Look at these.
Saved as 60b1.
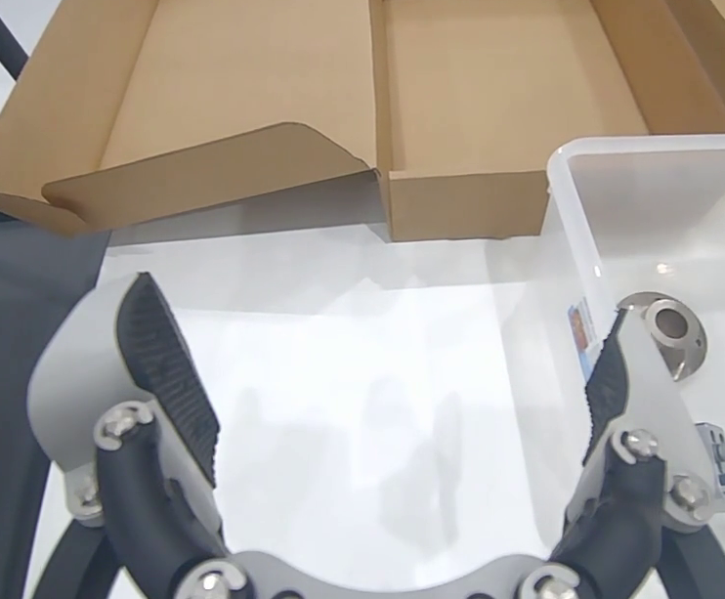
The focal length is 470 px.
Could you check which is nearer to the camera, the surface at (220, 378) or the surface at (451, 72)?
surface at (220, 378)
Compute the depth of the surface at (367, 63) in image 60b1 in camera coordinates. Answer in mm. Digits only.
298
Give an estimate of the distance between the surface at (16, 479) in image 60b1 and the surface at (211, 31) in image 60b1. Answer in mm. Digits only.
394
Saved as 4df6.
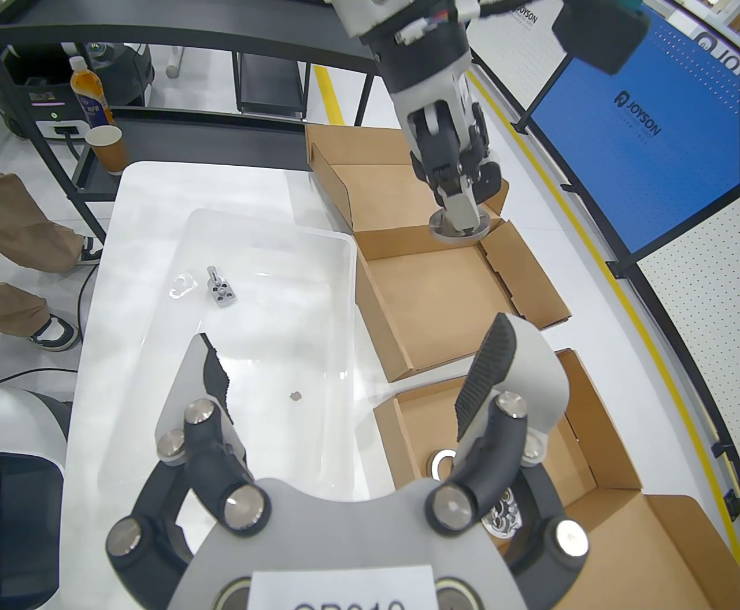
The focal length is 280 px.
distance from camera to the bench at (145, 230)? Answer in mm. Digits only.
379
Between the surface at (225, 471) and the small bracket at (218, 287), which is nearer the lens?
surface at (225, 471)
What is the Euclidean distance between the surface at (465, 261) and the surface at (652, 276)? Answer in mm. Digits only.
1243
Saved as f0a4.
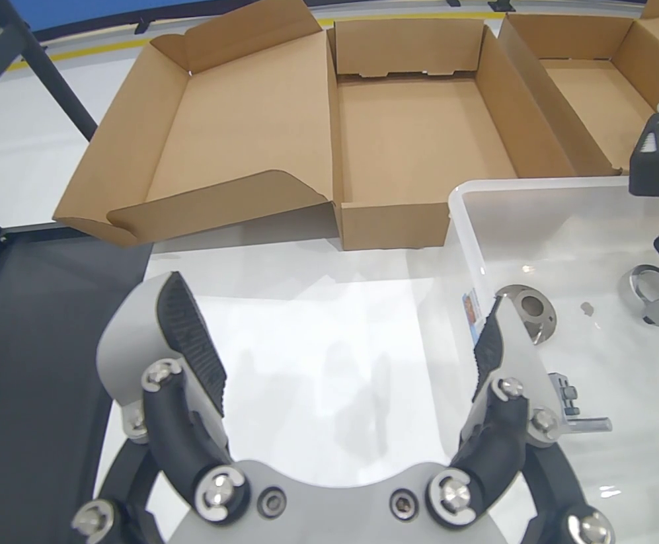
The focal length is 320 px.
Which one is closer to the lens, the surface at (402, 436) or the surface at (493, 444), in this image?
surface at (493, 444)
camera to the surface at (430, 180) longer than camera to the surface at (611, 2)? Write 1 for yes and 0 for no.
0
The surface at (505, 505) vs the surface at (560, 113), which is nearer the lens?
surface at (505, 505)
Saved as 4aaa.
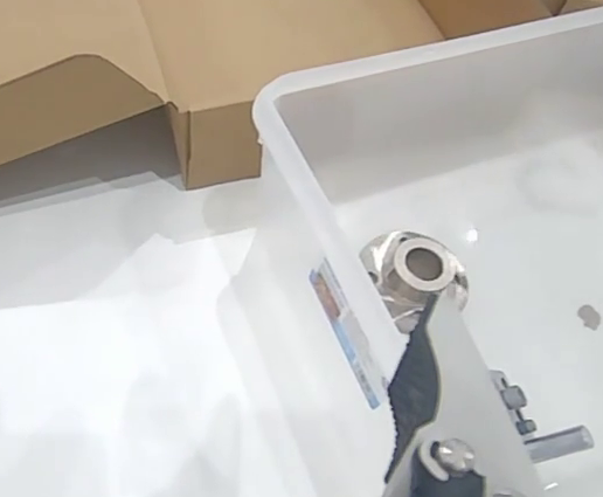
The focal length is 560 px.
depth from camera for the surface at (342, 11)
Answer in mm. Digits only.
411
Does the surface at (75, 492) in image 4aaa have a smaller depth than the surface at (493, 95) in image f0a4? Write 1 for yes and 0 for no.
1
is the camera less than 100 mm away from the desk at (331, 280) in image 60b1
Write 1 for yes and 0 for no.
0
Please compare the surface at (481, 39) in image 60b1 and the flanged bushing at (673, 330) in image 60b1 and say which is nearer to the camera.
flanged bushing at (673, 330) in image 60b1
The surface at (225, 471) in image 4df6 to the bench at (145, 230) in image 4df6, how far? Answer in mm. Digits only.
438
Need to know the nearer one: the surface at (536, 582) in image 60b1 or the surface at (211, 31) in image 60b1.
surface at (536, 582) in image 60b1
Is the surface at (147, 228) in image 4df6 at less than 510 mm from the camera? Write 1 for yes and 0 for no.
1
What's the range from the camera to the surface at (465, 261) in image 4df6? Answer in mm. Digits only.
528
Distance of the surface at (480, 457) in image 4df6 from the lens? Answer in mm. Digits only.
68
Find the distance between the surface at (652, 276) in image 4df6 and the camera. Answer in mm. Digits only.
1150
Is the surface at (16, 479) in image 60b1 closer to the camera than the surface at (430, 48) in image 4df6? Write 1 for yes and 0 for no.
0
